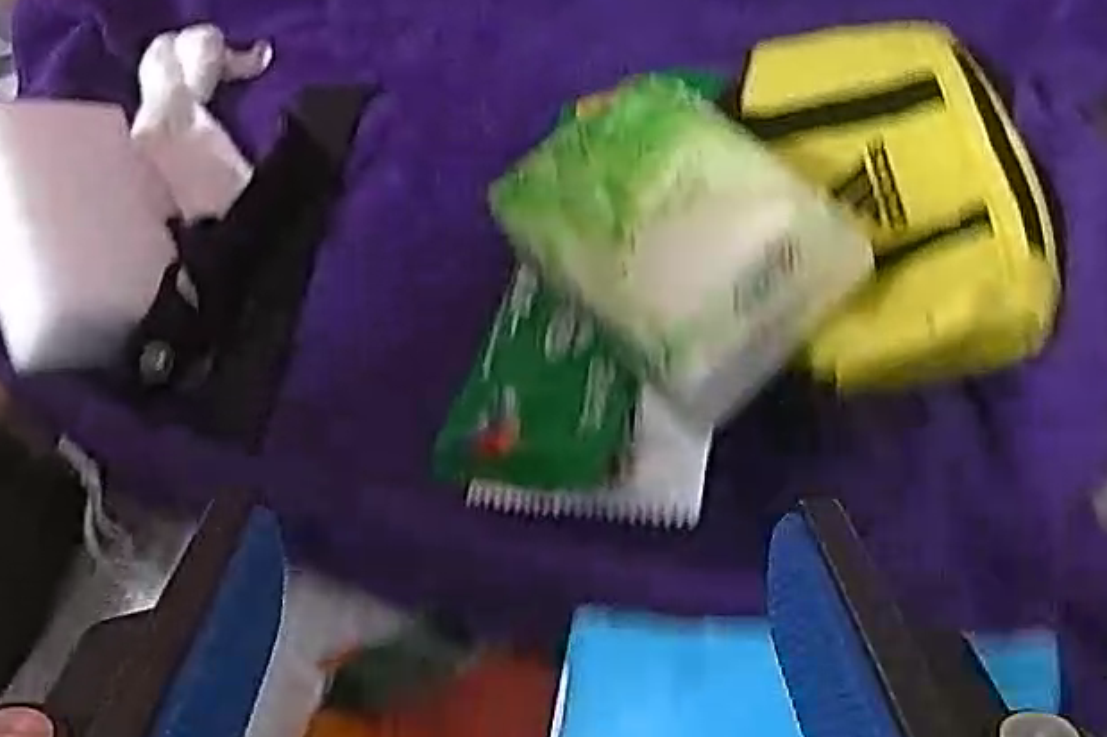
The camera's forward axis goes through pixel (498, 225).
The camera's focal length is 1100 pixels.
Query: Along the camera axes (x forward, y left, z up), how far is the light green tissue pack from the camera in each direction? Give signed values in cm.
Result: 22.5, -3.7, -0.3
